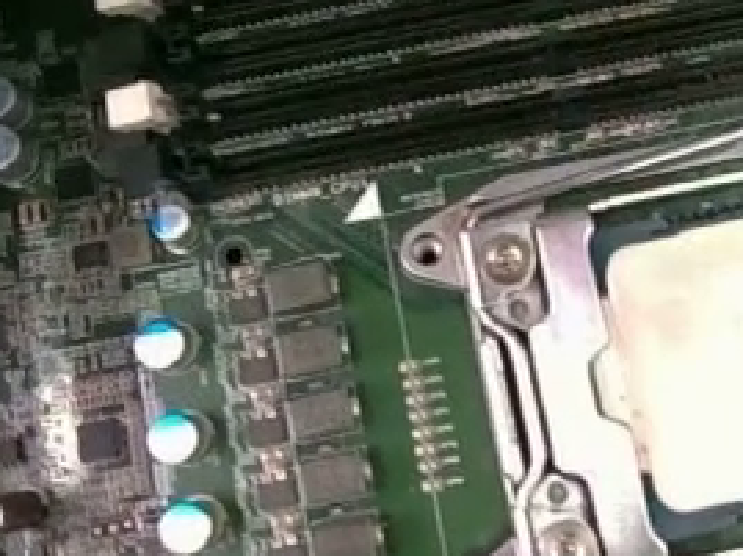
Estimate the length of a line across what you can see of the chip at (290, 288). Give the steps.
Physical span ≈ 1.1 cm
Opposite edges: (266, 294), (333, 279)
Span in the image = √((333 - 266)² + (294 - 279)²) = 69 px
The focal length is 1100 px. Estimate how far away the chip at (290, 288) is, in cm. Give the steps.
Distance from the camera = focal length · physical span / span in the image = 1100 · 1.1 / 69 = 17.5 cm
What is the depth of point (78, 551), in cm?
17.5
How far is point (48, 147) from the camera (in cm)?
19.0
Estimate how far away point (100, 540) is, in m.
0.175
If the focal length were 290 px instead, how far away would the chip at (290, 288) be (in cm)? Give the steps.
Distance from the camera = focal length · physical span / span in the image = 290 · 1.1 / 69 = 4.6 cm
